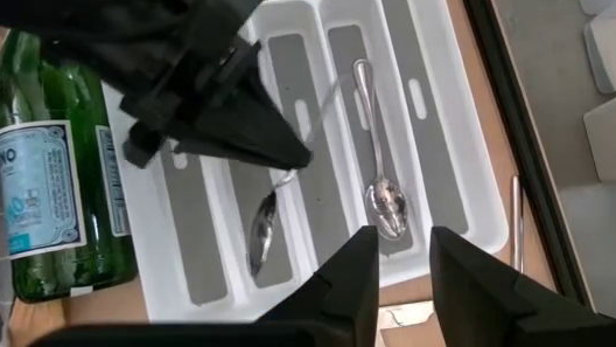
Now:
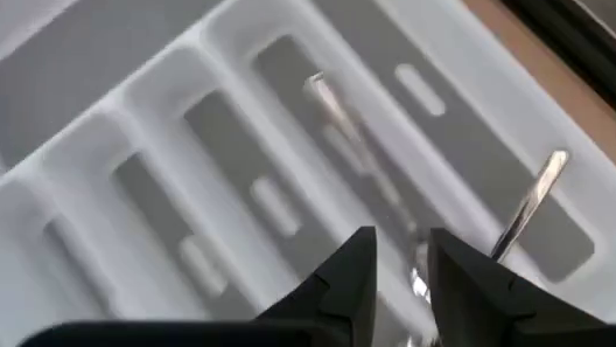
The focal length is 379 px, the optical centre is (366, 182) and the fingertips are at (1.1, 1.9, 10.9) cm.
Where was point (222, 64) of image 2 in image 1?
[320, 23]
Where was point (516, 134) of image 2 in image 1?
[457, 152]
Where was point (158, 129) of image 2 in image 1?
[259, 37]
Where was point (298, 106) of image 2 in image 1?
[342, 72]
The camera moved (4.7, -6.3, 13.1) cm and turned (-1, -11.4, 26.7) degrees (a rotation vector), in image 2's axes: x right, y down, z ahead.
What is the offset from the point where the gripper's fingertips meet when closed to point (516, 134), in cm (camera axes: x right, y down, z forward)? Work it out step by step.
Same point in image 1: (457, 152)
Lens distortion: small
Corrected for the turn = (457, 152) rotated by (1, 11.4, -26.7) degrees = (512, 85)
Disparity in y = 85 - 134 = -49 px
Pixels from centre = 85 - 182 = -97 px
Depth = (focal length * move down - pixels from centre * move ahead) / disparity = (379 * (-6.3) - (-97) * 13.1) / (-49) = (-2387.7 - (-1270.7)) / (-49) = -1117 / (-49) = 22.8 cm
Right of the camera = (x - centre x) * depth / focal length = (516 - 366) * 22.8 / 379 = 9.0 cm
Down from the camera = (y - centre y) * depth / focal length = (134 - 182) * 22.8 / 379 = -2.9 cm
From the fingertips = (right, down, depth) - fingertips = (9.0, -2.9, 22.8) - (1.1, 1.9, 10.9) = (7.9, -4.8, 11.9) cm
Would the fingertips close on that exact spot? no
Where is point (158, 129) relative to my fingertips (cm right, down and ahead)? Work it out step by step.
Same point in image 1: (259, 37)
Lens distortion: small
Corrected for the turn = (259, 37) rotated by (1, 11.4, -26.7) degrees = (282, 81)
Disparity in x = 282 - 158 = 124 px
Pixels from centre = 282 - 366 = -84 px
Depth = (focal length * move right - pixels from centre * move ahead) / disparity = (379 * 4.7 - (-84) * 13.1) / 124 = (1781.3 - (-1100.4)) / 124 = 2881.7 / 124 = 23.2 cm
Right of the camera ≈ -12.9 cm
Down from the camera ≈ -3.3 cm
From the fingertips = (right, down, depth) - fingertips = (-12.9, -3.3, 23.2) - (1.1, 1.9, 10.9) = (-14.0, -5.2, 12.3) cm
Would the fingertips close on that exact spot? no
